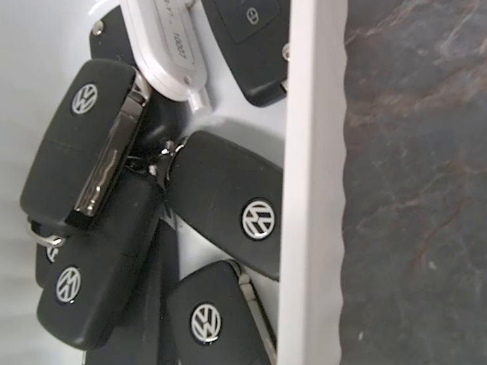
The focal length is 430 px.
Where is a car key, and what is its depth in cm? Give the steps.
Location: (224, 185)
Opposite edges: (211, 241), (259, 156)
Apparent span = √((259 - 211)² + (241 - 156)²) = 98 px
Physical span ≈ 3.3 cm
Depth = focal length · physical span / apparent span = 430 · 3.3 / 98 = 14.5 cm
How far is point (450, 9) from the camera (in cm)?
16.2
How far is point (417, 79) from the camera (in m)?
0.164
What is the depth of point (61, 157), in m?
0.158
